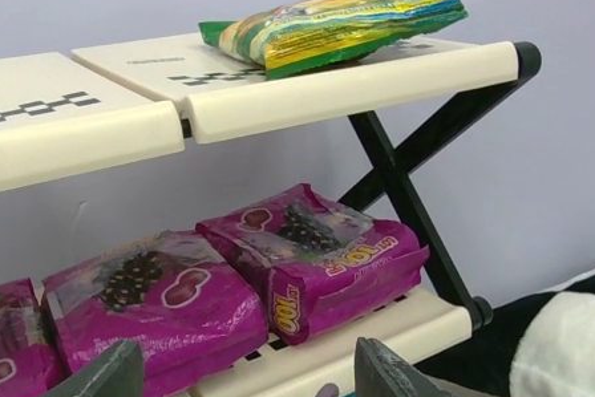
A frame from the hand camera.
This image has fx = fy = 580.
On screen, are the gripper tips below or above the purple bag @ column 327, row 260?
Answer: below
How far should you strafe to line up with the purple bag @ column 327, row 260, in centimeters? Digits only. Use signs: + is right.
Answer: 6.0
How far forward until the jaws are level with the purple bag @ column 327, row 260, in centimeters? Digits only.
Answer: 21.2
